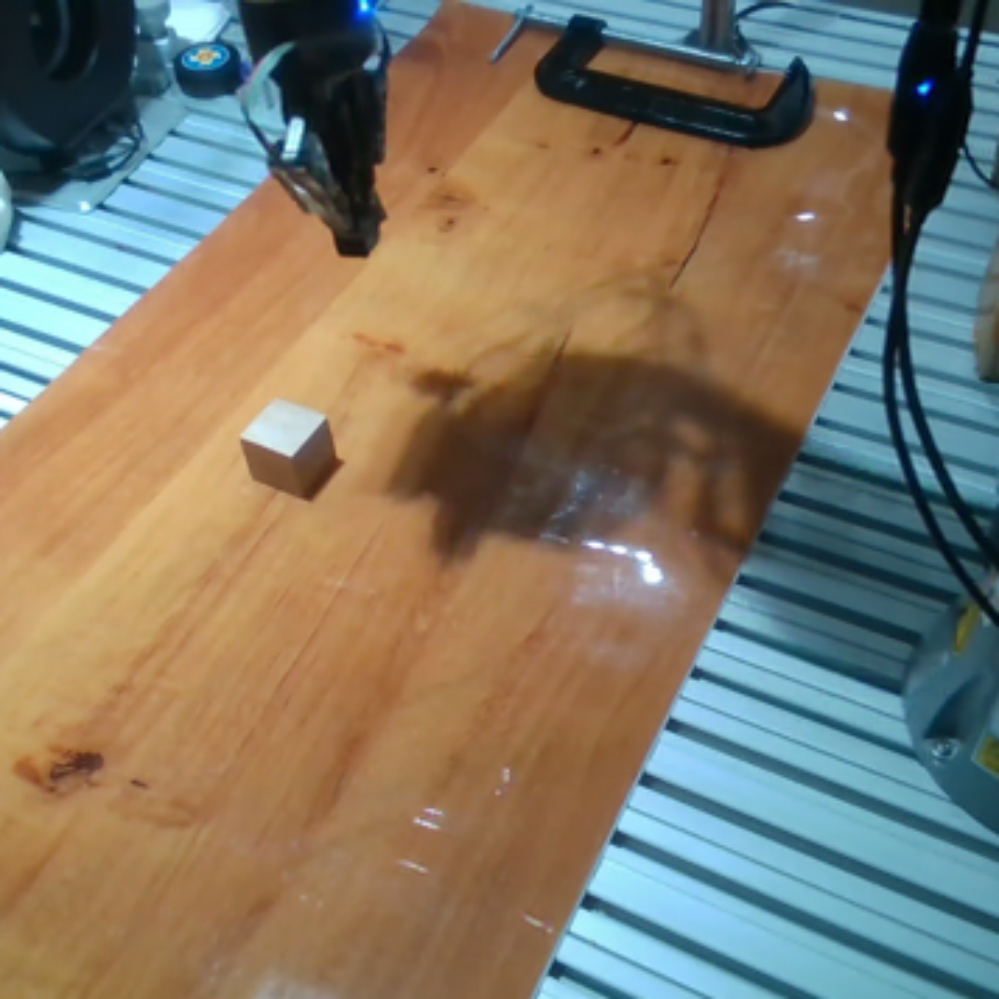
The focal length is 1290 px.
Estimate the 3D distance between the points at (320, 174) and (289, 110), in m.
0.04
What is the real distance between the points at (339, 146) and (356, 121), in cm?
2.7
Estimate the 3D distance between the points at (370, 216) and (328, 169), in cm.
5.3
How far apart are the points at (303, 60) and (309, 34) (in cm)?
1.5
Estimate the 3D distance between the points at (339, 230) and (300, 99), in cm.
9.9
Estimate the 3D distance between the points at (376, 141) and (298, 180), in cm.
9.0
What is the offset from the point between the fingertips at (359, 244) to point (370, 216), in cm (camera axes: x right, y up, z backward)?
0.9, 1.6, 1.1
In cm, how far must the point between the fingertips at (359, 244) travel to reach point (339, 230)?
2.9
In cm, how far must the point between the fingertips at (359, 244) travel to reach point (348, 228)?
3.1
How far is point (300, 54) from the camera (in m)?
0.73
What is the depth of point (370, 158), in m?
0.83
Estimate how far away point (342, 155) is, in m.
0.79
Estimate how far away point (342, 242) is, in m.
0.84
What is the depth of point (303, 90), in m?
0.75
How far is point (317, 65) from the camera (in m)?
0.74
